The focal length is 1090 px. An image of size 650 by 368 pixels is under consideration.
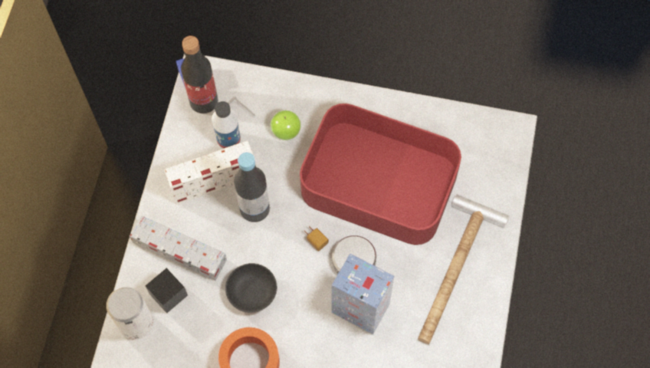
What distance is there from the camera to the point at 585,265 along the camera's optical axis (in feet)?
8.99

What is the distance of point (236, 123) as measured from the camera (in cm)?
211.4

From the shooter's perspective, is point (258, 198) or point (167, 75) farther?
point (167, 75)

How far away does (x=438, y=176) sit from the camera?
7.116 ft

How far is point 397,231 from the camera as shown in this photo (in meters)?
2.08

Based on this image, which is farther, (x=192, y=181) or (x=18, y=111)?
(x=18, y=111)

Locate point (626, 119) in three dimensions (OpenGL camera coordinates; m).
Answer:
(0.806, 0.171, -2.904)

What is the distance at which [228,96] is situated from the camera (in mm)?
2248

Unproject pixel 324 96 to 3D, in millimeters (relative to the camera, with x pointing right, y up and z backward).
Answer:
(-1, 181, -2247)

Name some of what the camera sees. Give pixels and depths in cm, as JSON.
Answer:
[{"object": "bottle", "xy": [251, 189], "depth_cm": 199.9}]

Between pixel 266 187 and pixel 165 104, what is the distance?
3.197 ft

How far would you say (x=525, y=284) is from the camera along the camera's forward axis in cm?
272.3

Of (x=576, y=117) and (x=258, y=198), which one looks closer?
(x=258, y=198)

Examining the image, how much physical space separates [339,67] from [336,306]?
1113 millimetres

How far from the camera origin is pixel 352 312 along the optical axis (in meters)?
1.99

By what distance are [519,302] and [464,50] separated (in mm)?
730

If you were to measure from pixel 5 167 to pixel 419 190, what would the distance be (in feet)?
2.76

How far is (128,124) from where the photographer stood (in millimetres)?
2909
